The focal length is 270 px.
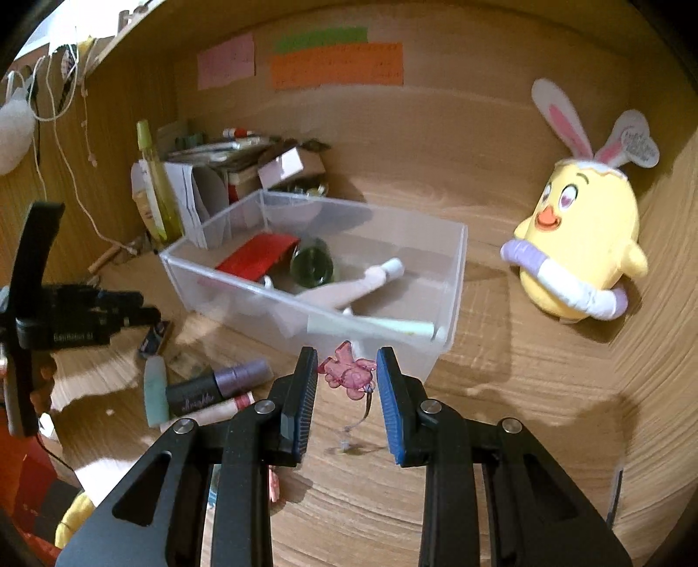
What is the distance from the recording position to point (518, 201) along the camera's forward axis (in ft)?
0.984

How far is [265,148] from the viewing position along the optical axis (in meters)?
0.340

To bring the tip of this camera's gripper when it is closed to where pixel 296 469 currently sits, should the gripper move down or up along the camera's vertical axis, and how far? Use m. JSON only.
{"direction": "down", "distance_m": 0.084}

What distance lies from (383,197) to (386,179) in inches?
1.18

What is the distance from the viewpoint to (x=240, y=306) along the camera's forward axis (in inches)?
8.10

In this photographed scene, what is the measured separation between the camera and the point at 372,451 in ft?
0.524

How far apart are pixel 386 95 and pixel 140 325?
15.21 inches

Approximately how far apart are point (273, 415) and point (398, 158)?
0.360 meters

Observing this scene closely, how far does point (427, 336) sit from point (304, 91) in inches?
14.70

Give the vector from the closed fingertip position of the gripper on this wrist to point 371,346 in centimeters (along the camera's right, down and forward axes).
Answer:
(1.6, -0.1, 3.5)

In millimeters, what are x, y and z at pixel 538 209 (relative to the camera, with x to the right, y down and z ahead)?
(215, -89, 233)

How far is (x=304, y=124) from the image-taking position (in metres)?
0.355

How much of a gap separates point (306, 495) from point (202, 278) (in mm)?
184

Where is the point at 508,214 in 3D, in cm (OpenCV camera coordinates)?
(23.1, -10.5, 31.8)

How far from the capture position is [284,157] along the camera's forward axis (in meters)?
0.329

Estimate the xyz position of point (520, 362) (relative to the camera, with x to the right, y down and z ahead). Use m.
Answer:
(0.163, 0.067, 0.204)

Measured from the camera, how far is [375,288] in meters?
0.261

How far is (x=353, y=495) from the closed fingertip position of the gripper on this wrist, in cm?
9.5

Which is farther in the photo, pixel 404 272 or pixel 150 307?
pixel 404 272

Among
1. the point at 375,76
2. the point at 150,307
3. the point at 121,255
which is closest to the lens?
the point at 150,307

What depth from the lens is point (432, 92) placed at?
10.29 inches

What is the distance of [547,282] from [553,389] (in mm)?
97

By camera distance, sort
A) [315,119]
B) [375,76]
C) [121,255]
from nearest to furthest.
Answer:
[375,76], [315,119], [121,255]

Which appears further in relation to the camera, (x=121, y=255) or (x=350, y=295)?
(x=121, y=255)

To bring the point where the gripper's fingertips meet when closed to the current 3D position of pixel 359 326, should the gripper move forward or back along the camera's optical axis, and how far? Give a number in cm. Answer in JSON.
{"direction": "forward", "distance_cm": 2.4}

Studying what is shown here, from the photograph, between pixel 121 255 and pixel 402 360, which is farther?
pixel 121 255

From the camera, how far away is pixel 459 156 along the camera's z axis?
0.991ft
